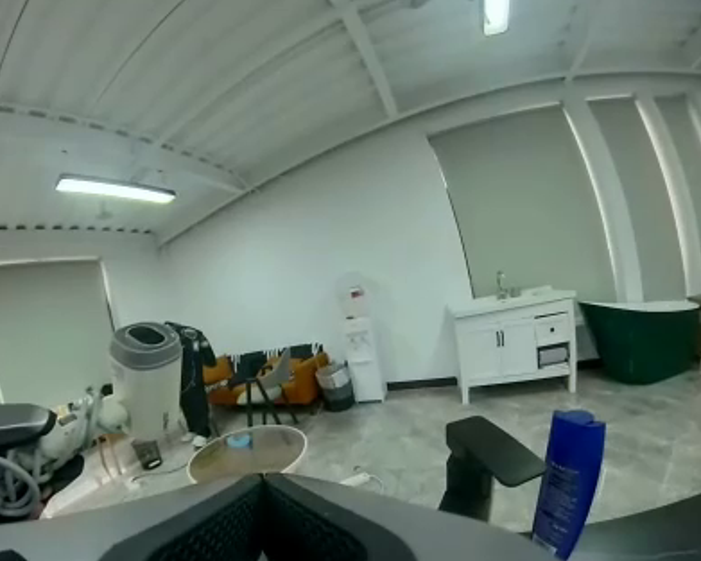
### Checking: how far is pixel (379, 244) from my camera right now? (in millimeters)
Maybe 2884 mm.

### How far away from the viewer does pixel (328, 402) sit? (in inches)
About 97.7 in from the camera.

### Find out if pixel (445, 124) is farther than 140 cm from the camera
Yes

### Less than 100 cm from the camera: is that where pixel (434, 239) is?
No

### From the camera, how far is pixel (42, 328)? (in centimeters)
187.5 cm or so.

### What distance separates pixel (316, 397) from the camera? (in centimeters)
255.9 cm, roughly.

